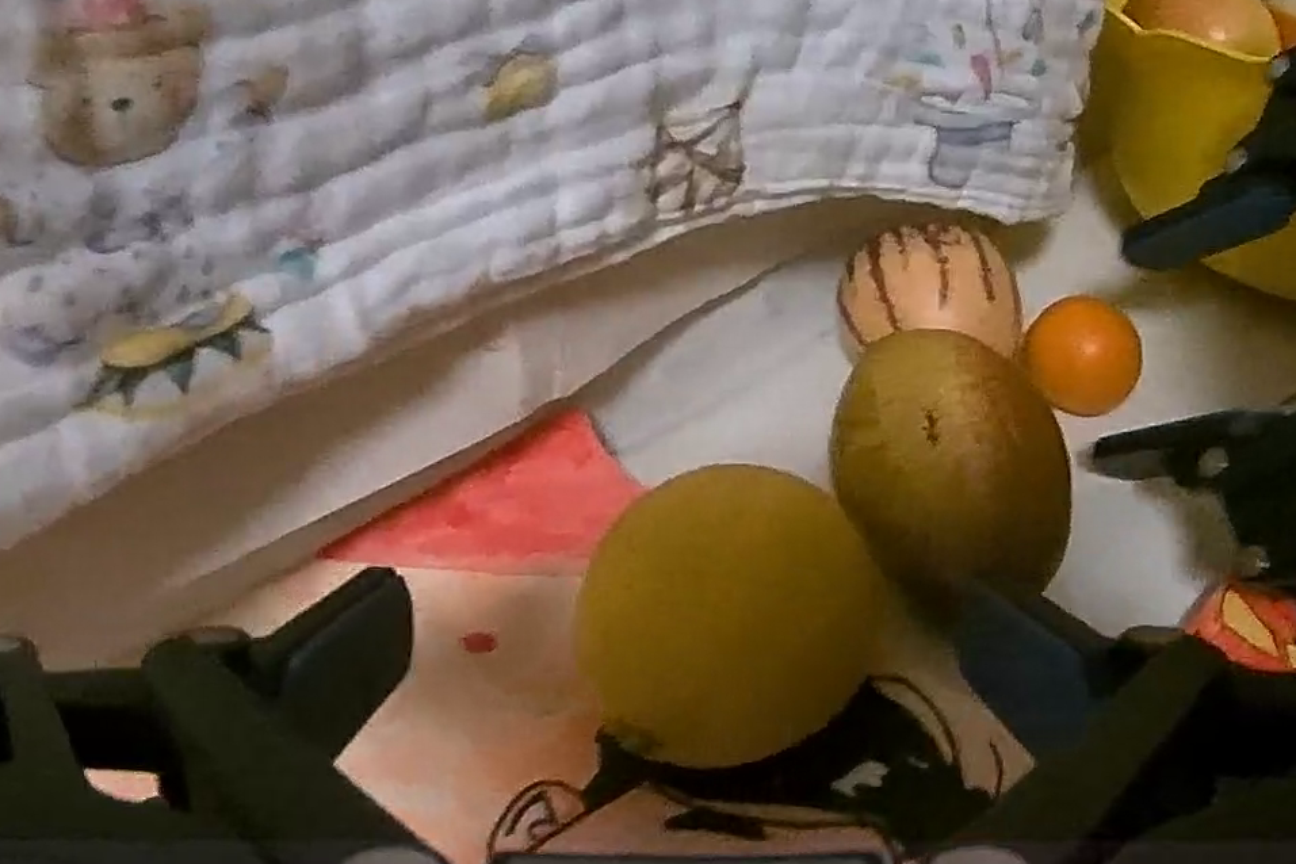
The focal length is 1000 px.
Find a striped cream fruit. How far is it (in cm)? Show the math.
Position in the image: (928, 282)
Endpoints: (838, 288), (1018, 292)
Size in the image = √((1018 - 838)² + (292 - 288)²) = 180 px
Physical size ≈ 5.1 cm
Distance = focal length × physical size / size in the image = 1000 × 5.1 / 180 = 28.3 cm
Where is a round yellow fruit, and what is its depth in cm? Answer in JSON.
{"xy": [731, 614], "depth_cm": 17.0}
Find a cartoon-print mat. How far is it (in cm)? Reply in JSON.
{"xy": [461, 553], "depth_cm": 23.6}
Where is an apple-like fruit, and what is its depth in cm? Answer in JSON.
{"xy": [1205, 11], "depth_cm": 28.3}
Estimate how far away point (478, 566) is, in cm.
23.4
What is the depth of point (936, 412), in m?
0.20
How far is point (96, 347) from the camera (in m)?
0.14
